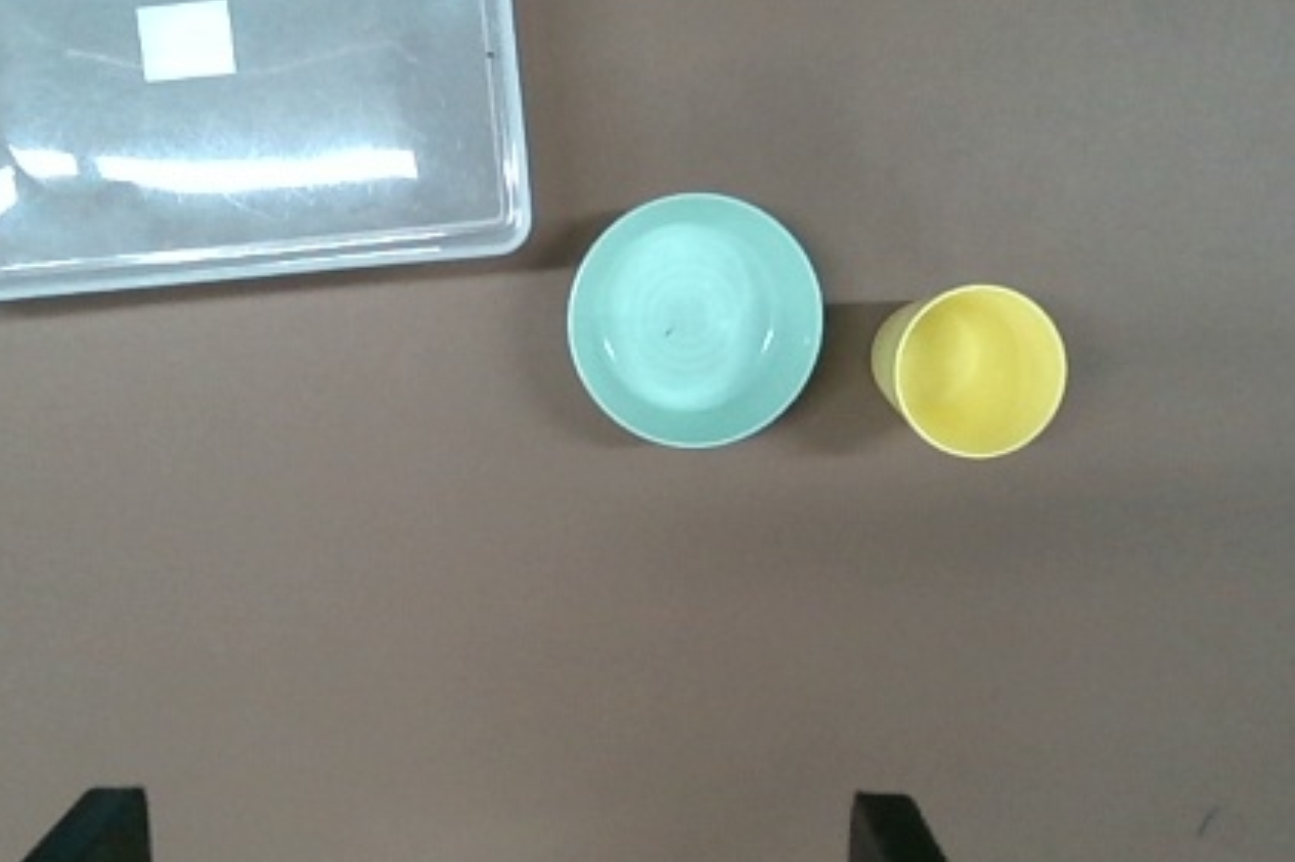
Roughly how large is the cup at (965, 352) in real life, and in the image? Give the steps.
Physical size ≈ 8.2 cm
Edges: (945, 292), (1000, 455)
Size in the image = √((1000 - 945)² + (455 - 292)²) = 172 px
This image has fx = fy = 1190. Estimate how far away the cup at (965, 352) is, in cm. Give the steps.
Depth = focal length · physical size / size in the image = 1190 · 8.2 / 172 = 56.7 cm
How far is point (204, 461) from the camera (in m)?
0.609
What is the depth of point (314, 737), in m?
0.629
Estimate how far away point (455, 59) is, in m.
0.584
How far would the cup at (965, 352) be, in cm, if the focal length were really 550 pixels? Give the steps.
Depth = focal length · physical size / size in the image = 550 · 8.2 / 172 = 26.2 cm
